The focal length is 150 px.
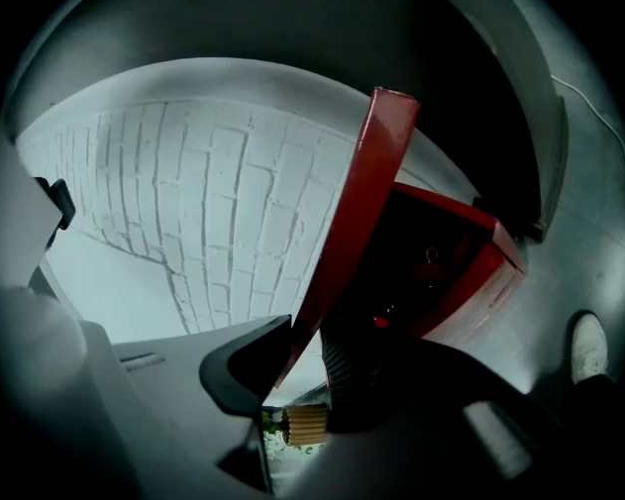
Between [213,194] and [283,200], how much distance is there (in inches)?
5.52

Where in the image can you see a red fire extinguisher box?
(479, 287)

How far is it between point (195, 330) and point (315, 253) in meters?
0.579

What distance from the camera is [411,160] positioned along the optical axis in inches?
9.59

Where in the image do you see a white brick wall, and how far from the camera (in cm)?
(212, 193), 24.8 cm

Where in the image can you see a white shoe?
(588, 347)

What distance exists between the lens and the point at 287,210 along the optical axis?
0.288 m

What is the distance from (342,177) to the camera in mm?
265

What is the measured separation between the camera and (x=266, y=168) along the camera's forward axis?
0.792 ft

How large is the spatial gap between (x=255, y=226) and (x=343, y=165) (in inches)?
8.29

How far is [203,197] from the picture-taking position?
249 millimetres

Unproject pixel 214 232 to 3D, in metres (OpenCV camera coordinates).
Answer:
(-0.212, -0.038, 0.289)

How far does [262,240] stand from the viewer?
314mm

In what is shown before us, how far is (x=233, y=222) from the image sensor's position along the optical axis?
28.5 centimetres

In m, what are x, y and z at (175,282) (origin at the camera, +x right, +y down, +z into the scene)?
(-0.396, 0.097, 0.341)

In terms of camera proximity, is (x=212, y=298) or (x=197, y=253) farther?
(x=212, y=298)

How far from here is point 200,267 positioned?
330mm

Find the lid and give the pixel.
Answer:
[365, 213]

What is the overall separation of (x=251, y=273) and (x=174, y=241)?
0.206 meters

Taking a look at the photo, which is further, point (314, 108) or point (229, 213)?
point (229, 213)

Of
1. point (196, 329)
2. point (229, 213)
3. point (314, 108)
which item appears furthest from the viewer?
point (196, 329)
